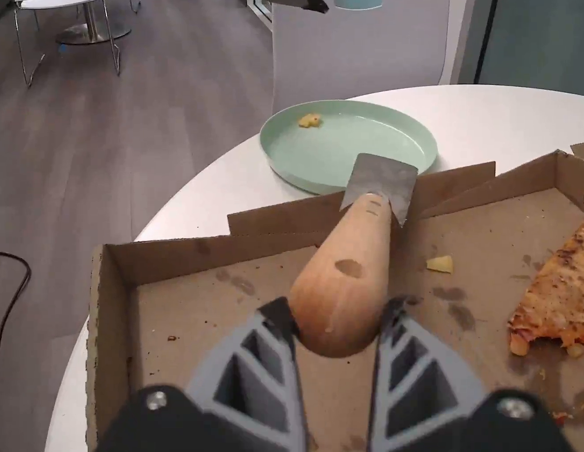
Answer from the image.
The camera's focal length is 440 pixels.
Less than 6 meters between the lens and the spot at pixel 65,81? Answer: Yes.
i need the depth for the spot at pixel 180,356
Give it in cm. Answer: The spot at pixel 180,356 sits about 26.7 centimeters away.
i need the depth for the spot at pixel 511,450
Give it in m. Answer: 0.061 meters or so.
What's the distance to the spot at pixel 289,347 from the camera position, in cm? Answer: Maybe 9.7 centimeters.
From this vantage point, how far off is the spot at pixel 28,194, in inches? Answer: Maybe 66.5 inches.
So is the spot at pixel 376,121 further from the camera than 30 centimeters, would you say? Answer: Yes.
